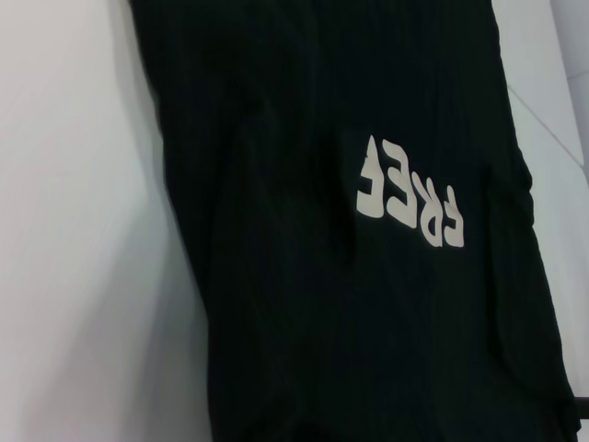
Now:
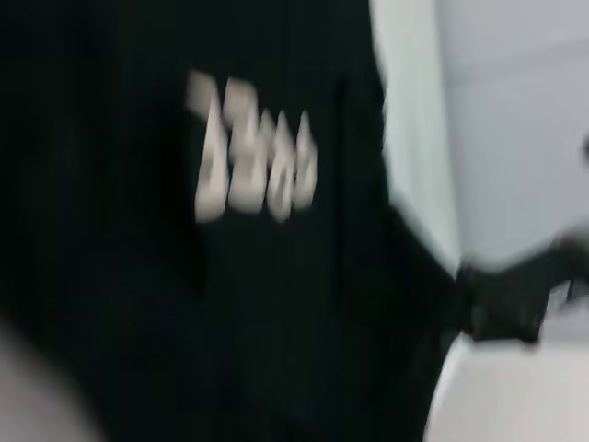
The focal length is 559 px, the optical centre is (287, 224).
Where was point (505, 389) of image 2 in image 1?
out of view
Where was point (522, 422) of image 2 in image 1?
out of view
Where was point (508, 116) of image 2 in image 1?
out of view
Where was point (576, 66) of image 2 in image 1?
out of view
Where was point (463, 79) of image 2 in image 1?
out of view
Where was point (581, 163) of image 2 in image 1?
out of view
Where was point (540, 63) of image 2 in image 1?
out of view
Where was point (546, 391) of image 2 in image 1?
out of view
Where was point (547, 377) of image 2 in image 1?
out of view
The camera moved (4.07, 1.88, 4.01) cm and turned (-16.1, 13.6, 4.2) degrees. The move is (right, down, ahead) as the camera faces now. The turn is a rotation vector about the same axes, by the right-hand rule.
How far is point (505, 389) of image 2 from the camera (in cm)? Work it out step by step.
Same point in image 1: out of view, so can't triangulate
Depth by eye: about 80.3 cm
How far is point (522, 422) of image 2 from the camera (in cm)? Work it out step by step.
Same point in image 1: out of view, so can't triangulate
Depth by eye: about 75.6 cm
